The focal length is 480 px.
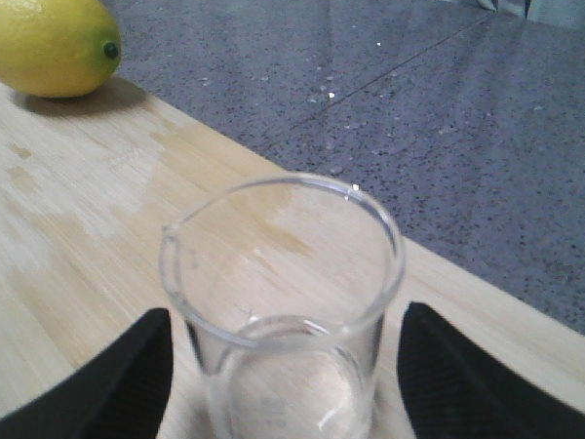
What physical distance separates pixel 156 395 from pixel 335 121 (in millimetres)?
217

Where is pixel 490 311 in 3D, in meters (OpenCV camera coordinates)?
(0.063, 0.029, 0.154)

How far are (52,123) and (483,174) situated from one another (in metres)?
0.225

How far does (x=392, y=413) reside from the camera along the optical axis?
0.130 m

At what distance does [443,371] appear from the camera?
92 millimetres

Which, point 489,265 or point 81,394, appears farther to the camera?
point 489,265

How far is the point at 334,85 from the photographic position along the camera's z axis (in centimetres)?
32.7

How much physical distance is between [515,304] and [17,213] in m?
0.192

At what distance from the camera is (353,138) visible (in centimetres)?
27.3

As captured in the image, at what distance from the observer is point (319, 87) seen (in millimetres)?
326

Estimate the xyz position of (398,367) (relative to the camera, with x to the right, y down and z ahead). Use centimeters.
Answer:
(2.6, 3.6, 11.9)

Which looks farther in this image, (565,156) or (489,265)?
(565,156)

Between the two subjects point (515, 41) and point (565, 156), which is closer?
point (565, 156)

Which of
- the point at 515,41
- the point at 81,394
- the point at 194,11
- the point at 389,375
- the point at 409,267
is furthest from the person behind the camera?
the point at 194,11

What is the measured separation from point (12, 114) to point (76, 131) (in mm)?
43

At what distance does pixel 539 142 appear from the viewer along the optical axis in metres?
0.267

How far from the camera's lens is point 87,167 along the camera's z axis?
221 millimetres

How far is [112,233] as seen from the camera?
0.615 feet

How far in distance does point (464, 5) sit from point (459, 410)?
467 mm

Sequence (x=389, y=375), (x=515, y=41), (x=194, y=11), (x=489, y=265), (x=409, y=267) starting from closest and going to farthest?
(x=389, y=375) → (x=409, y=267) → (x=489, y=265) → (x=515, y=41) → (x=194, y=11)

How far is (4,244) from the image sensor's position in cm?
18.3

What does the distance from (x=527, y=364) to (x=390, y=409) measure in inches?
1.71

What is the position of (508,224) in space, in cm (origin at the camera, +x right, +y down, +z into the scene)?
(9.6, 0.2, 21.4)
